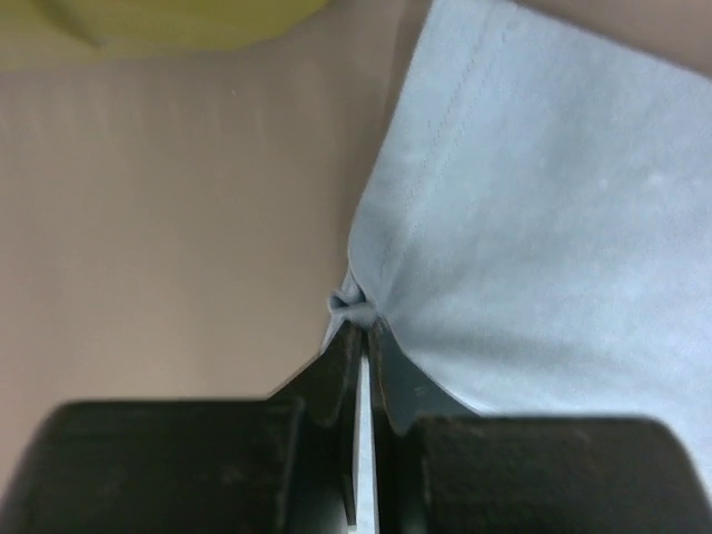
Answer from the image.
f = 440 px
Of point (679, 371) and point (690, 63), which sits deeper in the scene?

point (679, 371)

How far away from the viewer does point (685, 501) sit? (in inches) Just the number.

1.2

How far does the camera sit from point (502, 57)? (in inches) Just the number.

5.1

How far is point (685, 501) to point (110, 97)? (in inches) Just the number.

7.8

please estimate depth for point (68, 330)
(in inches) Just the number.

8.5

